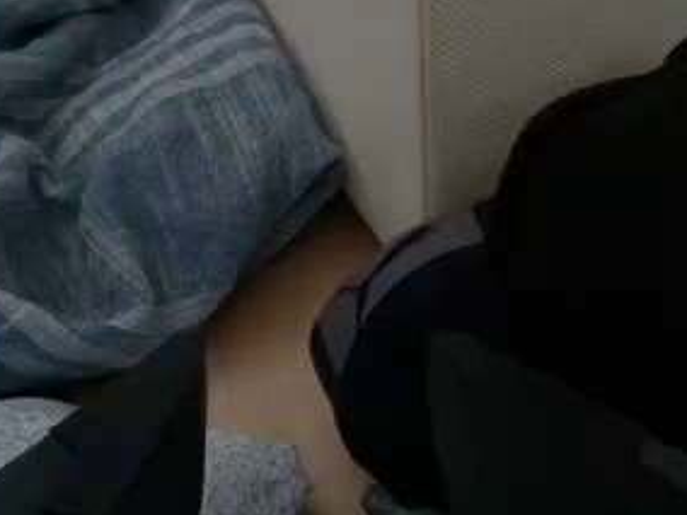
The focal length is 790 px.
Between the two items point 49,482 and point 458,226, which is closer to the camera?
point 49,482

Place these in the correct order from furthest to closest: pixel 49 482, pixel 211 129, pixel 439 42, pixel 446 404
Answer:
pixel 211 129 → pixel 439 42 → pixel 446 404 → pixel 49 482

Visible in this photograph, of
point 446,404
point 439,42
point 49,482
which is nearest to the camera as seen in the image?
point 49,482

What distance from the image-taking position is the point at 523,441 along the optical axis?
0.261 ft

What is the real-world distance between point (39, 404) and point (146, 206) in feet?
0.221

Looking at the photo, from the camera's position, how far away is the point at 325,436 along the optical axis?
0.220 metres

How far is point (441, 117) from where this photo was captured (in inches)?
7.65

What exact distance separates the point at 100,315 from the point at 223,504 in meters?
0.065

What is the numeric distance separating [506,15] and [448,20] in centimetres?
1.6

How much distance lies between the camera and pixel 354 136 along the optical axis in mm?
242

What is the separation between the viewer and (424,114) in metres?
0.193

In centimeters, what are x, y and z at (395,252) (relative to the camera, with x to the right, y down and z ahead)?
(1.2, -0.1, 18.9)

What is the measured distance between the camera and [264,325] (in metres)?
0.248

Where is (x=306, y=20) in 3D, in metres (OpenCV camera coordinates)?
(-0.012, -0.075, 0.246)

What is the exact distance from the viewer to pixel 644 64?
8.70 inches

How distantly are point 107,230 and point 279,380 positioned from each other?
6.7 cm

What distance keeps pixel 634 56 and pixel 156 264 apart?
145 mm

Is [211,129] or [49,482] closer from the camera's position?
[49,482]

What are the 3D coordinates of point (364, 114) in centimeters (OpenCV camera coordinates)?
(0.5, -4.1, 22.9)

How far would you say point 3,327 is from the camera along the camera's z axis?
19.7 cm

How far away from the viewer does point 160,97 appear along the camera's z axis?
9.81 inches

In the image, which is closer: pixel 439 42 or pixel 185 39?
pixel 439 42
